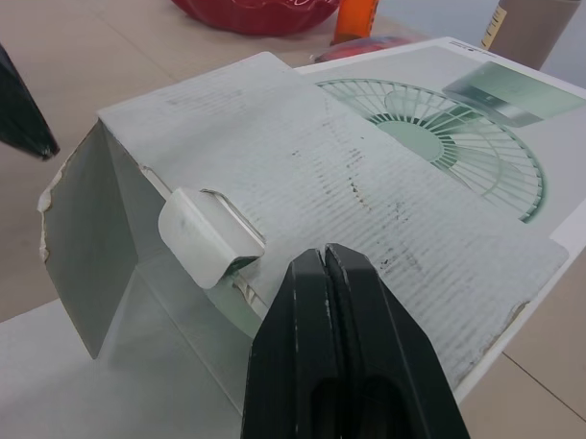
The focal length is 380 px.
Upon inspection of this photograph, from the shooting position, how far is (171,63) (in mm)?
383

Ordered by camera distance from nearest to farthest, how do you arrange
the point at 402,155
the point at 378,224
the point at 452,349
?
the point at 452,349 → the point at 378,224 → the point at 402,155

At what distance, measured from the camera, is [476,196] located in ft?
0.437

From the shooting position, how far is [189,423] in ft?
0.484

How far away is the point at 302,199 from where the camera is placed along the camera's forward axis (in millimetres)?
123

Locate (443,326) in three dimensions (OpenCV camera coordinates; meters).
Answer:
(0.039, 0.028, 0.096)

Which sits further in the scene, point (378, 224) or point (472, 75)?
point (472, 75)

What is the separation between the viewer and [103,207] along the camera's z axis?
0.149m

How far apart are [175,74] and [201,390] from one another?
30.9 cm

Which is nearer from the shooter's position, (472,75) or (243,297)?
(243,297)

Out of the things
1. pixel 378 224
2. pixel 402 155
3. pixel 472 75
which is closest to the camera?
pixel 378 224

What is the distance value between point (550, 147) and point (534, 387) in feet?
0.374

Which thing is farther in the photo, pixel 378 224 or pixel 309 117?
pixel 309 117

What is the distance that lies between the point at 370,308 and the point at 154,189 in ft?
0.386

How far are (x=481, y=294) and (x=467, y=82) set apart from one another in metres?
0.154

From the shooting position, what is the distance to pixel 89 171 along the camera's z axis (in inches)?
5.42

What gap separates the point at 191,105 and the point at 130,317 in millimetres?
103

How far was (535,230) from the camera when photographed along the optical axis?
0.127 metres

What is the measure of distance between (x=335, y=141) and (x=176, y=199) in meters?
0.066

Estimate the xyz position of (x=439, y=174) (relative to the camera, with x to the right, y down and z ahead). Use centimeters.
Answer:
(5.4, -1.7, 13.9)

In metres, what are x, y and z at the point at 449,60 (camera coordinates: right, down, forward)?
(0.098, -0.100, 0.236)

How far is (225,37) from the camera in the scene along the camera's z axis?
0.451m

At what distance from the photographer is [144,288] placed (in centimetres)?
18.9
